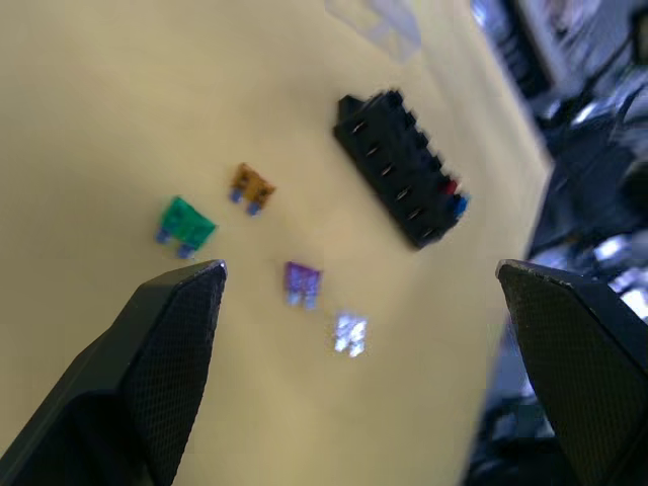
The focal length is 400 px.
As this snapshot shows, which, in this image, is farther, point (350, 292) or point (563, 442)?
point (350, 292)

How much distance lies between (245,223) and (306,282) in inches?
1.56

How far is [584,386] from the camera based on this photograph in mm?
67

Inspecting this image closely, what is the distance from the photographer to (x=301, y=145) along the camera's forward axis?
0.220 meters

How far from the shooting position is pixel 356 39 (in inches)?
11.87

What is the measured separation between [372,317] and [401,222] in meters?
0.071

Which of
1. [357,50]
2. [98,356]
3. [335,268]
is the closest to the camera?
[98,356]

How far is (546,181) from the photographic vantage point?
583 millimetres

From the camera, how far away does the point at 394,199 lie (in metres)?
0.245

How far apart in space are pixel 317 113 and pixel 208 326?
0.182m

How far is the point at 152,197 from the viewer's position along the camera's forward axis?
0.148 m

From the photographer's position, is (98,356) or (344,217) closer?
(98,356)

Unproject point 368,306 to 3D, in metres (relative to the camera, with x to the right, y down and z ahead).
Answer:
(0.027, 0.038, 0.208)

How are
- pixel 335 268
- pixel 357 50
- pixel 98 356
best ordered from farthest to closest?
pixel 357 50 → pixel 335 268 → pixel 98 356

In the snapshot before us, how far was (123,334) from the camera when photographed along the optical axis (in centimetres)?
6.2

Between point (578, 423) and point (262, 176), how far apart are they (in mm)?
154

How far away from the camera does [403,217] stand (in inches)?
9.75

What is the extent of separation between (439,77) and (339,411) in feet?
1.130

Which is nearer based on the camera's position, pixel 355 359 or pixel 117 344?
pixel 117 344

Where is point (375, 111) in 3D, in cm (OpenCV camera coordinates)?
(3.4, -7.1, 22.8)

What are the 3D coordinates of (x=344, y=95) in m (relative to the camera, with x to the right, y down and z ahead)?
(0.019, -0.095, 0.267)

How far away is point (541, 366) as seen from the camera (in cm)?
8.1

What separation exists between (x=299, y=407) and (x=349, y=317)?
0.053 m
